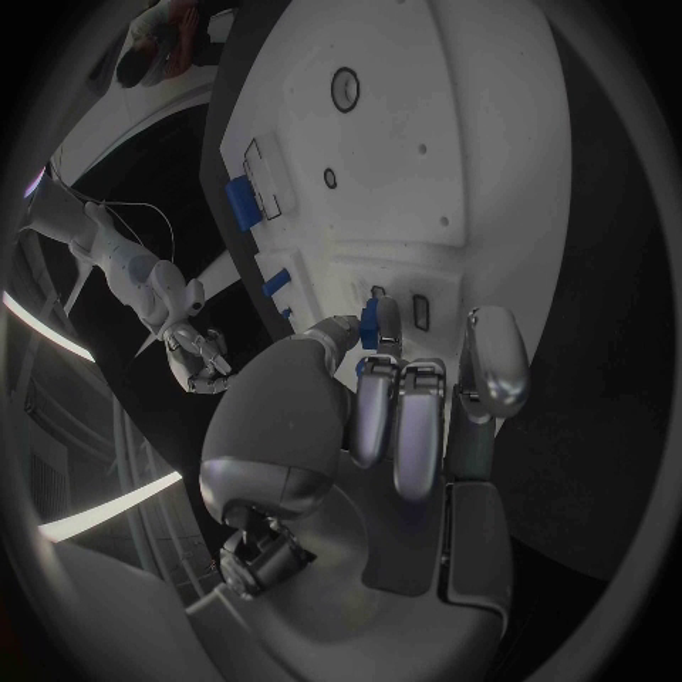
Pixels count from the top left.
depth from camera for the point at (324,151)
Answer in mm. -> about 102mm
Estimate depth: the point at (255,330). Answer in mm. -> about 1205mm
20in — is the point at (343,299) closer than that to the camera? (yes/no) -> yes
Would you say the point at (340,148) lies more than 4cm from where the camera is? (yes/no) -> yes
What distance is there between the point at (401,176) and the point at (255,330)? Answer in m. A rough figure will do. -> about 1.28m
